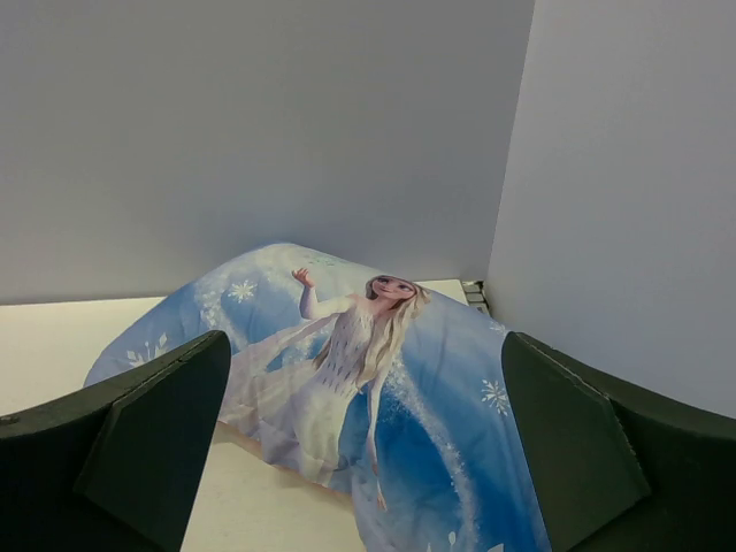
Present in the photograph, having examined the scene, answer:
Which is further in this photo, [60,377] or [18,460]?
[60,377]

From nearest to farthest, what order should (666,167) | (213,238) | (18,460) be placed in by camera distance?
(18,460) → (666,167) → (213,238)

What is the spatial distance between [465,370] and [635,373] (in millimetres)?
183

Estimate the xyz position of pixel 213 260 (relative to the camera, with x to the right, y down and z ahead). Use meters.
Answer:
(-0.295, -0.027, 0.875)

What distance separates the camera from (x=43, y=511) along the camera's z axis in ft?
0.21

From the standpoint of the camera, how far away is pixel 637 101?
1.483 feet

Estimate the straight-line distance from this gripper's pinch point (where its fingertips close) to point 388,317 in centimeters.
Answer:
41.7

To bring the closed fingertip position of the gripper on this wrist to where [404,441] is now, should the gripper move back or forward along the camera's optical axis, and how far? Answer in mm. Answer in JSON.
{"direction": "forward", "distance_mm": 322}

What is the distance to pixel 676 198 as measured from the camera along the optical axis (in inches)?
16.11

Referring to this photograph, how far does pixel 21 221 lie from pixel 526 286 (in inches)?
34.89

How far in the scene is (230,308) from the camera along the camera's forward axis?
62.1cm

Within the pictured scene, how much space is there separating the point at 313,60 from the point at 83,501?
0.69 m

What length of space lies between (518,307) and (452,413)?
1.249ft

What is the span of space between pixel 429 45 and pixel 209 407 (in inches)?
26.30

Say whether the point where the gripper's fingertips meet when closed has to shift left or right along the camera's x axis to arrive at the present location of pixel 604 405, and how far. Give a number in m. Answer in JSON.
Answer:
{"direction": "right", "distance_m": 0.047}

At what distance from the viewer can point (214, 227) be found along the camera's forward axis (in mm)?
830

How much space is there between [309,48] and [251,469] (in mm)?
604

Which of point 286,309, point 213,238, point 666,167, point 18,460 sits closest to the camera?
point 18,460

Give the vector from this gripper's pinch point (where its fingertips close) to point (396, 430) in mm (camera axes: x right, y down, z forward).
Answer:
(35, 146, 328)

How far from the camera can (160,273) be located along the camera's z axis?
34.76 inches

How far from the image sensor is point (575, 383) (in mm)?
93

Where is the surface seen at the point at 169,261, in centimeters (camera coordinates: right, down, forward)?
(-37.8, -2.5, 86.9)

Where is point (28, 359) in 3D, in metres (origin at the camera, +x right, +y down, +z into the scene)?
(-0.589, 0.148, 0.781)

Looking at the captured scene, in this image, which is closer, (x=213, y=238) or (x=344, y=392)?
(x=344, y=392)

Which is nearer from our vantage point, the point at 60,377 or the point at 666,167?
the point at 666,167

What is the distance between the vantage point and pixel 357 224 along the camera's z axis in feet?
2.79

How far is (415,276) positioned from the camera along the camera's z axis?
37.05 inches
